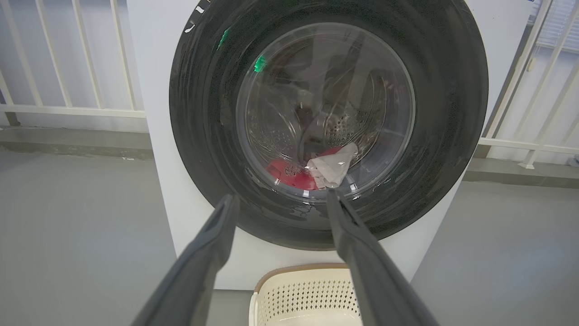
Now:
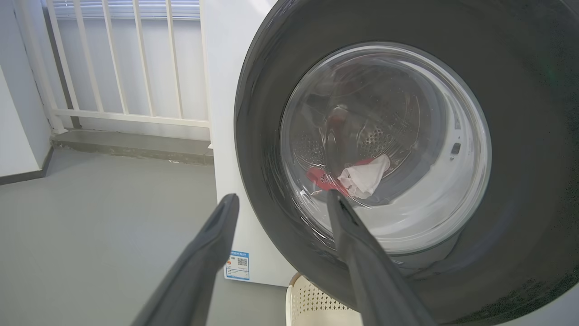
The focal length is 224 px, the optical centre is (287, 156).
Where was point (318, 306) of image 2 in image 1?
[289, 308]
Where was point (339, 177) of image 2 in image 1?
[305, 169]
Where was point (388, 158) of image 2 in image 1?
[356, 146]
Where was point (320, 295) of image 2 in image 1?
[290, 296]
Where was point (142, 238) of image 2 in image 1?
[89, 248]
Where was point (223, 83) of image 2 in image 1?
[157, 61]
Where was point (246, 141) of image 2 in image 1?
[190, 132]
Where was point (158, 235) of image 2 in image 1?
[108, 243]
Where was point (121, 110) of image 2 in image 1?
[63, 103]
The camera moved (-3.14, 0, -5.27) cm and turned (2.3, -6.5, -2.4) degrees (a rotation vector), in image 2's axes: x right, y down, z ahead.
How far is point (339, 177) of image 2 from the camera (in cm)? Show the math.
Same point in image 1: (305, 169)
Lens distortion: small
With the camera's turn undone = (305, 169) rotated by (-2.3, 6.5, 2.4) degrees = (330, 180)
Parallax in x = 330 - 339 = -9 px, too small to triangulate
Depth ~ 52.2 cm
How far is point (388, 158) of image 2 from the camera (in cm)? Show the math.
Same point in image 1: (356, 146)
Lens distortion: small
With the camera's turn undone = (356, 146) rotated by (-2.3, 6.5, 2.4) degrees = (385, 158)
Parallax in x = 385 - 388 = -3 px, too small to triangulate
Depth ~ 47.7 cm
